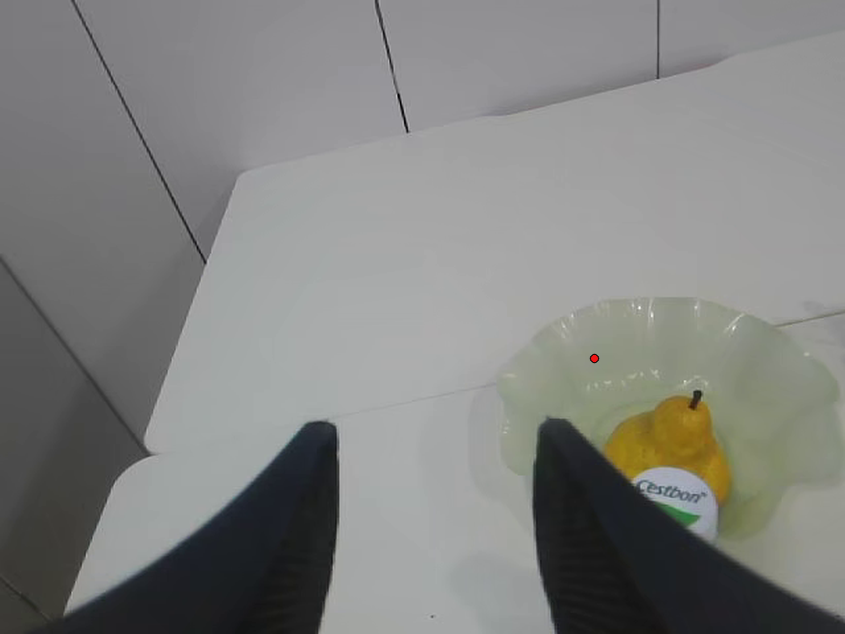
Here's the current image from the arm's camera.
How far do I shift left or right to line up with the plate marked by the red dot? right by 132 mm
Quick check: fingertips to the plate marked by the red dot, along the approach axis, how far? 365 mm
